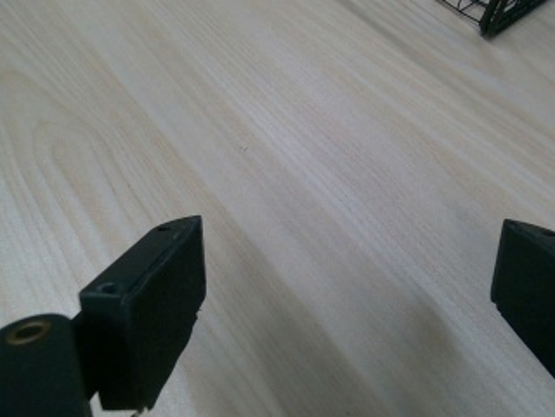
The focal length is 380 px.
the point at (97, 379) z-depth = 7 cm
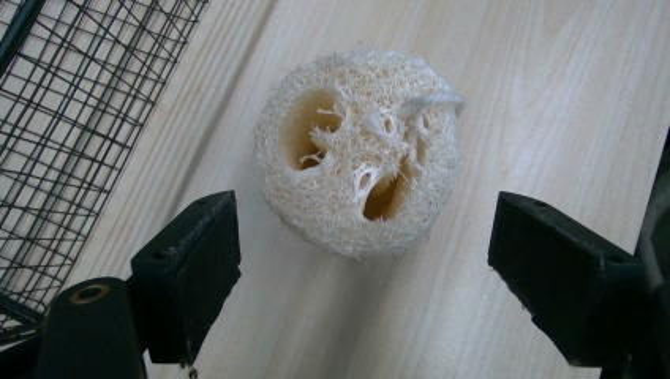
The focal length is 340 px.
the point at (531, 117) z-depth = 18 cm
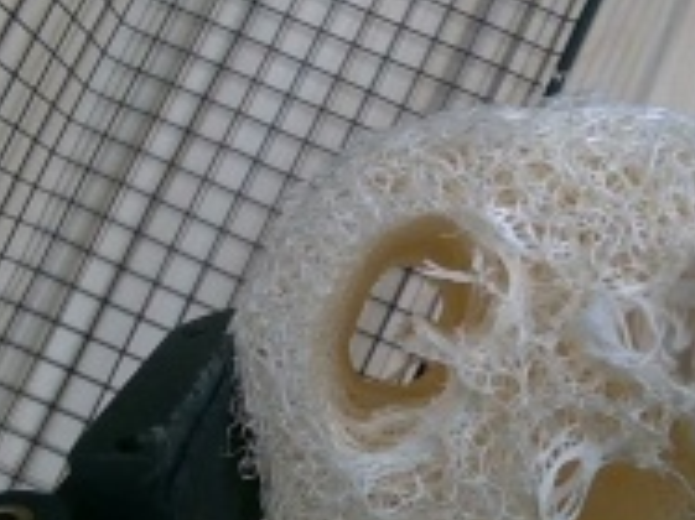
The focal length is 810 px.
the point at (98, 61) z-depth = 29 cm
